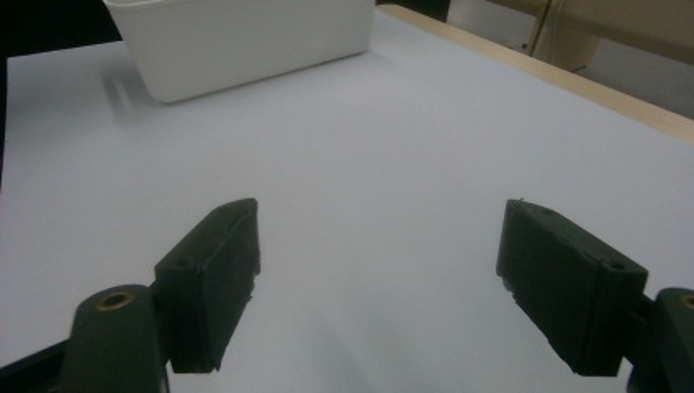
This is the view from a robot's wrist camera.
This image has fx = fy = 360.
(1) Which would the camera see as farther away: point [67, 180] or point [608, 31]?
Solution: point [608, 31]
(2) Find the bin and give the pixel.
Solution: [246, 41]
